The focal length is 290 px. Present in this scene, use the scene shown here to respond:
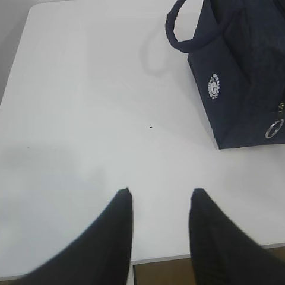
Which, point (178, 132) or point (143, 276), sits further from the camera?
point (178, 132)

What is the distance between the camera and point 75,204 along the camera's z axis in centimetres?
37.8

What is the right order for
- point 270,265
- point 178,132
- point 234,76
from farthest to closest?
point 178,132 → point 234,76 → point 270,265

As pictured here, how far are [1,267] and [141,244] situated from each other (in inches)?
6.19

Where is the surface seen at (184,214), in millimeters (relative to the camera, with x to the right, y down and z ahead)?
(51, 87, 359)

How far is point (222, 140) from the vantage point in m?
0.388

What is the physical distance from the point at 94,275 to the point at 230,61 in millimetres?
317

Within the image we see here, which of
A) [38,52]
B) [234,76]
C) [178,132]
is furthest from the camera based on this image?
[38,52]

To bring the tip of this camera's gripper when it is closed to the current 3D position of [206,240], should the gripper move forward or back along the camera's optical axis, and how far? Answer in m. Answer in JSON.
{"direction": "back", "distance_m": 0.034}

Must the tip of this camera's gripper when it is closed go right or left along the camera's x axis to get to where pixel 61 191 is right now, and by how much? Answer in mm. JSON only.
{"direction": "left", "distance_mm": 114}

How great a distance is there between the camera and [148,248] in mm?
339

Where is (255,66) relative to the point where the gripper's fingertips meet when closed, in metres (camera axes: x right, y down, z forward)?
(0.106, -0.109, 0.169)

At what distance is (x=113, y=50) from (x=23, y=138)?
0.771 feet

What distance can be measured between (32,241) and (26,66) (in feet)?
1.086

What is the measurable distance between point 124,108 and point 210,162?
0.536ft

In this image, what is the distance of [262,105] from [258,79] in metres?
0.037

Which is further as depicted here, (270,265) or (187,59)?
(187,59)

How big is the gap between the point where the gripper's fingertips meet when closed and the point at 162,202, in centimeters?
25.4

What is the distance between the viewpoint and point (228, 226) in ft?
0.288

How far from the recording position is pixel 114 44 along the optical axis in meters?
0.568

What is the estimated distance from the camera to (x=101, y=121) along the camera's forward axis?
45.5cm

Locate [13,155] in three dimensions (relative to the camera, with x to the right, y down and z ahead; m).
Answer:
(-0.184, 0.018, 0.431)

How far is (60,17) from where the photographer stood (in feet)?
2.092

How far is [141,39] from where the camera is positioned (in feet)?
1.874

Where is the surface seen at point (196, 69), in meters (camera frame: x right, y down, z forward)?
(0.086, -0.118, 0.462)

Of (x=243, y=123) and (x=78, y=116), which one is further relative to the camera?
(x=78, y=116)

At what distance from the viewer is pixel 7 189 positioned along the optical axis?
0.399m
